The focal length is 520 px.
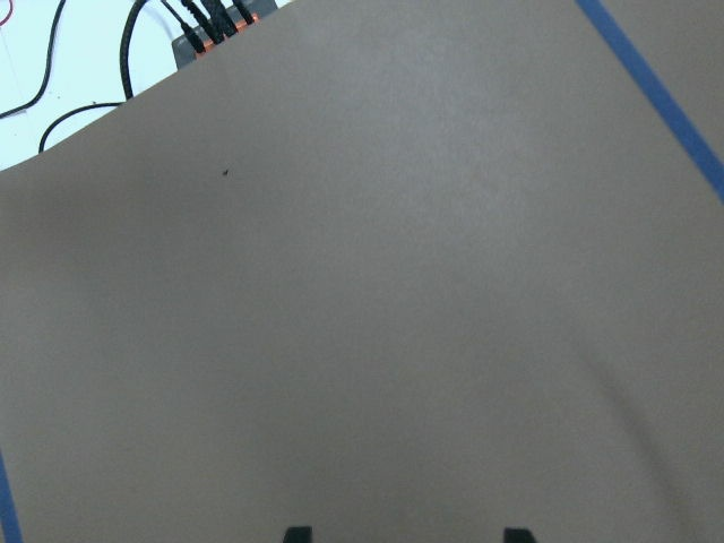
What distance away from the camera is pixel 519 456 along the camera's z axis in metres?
0.234

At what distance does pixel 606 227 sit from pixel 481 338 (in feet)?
0.261

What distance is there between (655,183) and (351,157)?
0.497ft

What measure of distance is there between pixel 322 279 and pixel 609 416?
5.85 inches

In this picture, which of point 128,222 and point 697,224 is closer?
point 697,224

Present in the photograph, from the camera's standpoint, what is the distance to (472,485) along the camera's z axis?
0.236 m

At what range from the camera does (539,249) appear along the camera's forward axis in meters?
0.253

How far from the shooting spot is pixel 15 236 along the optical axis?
12.56 inches

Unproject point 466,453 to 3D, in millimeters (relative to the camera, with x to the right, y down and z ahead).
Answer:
(47, 84, 239)

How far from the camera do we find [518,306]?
249 mm

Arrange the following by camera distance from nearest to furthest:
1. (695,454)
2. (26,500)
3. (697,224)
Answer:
1. (695,454)
2. (697,224)
3. (26,500)

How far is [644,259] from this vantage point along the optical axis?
242mm

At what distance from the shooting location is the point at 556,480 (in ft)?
0.752

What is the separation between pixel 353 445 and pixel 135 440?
0.381ft

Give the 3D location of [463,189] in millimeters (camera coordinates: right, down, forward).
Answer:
(51, -41, 268)

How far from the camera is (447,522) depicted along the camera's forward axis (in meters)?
0.234

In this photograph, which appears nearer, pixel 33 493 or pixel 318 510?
pixel 318 510

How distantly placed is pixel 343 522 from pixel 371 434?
0.135 ft

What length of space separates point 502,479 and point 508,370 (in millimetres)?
48

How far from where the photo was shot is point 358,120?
11.37 inches

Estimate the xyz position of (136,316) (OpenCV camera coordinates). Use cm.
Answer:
(-12.6, 2.6, 29.0)

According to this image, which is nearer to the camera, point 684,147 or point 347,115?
point 684,147

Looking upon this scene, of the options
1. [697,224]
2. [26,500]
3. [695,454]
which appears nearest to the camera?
[695,454]
